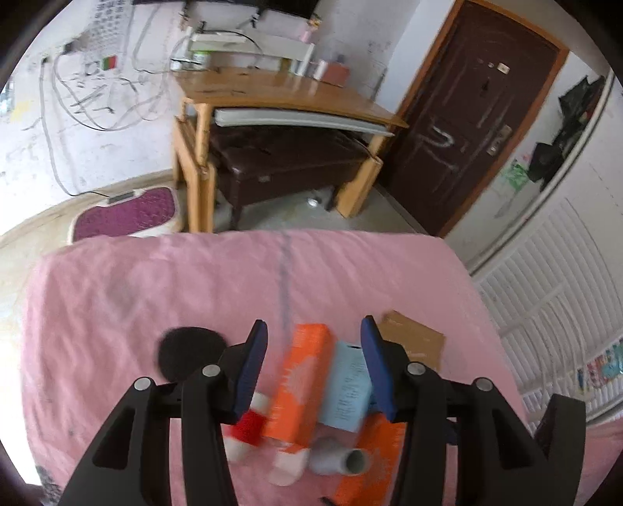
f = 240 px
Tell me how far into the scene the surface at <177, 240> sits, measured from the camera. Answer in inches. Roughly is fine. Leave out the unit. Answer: 8
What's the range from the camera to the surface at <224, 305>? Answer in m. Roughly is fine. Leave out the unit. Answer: 0.18
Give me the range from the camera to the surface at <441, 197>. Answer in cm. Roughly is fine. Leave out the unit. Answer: 156
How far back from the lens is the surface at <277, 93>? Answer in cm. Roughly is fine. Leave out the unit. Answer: 71
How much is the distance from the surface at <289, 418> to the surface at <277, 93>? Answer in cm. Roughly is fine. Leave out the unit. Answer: 95
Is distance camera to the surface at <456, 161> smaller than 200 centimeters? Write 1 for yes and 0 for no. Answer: 1
